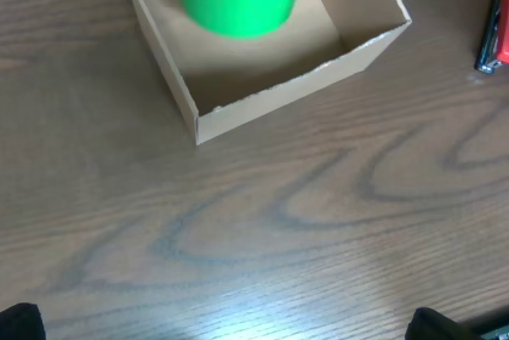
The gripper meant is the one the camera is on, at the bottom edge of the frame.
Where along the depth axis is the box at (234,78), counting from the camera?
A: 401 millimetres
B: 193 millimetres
A
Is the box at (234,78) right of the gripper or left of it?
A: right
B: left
A
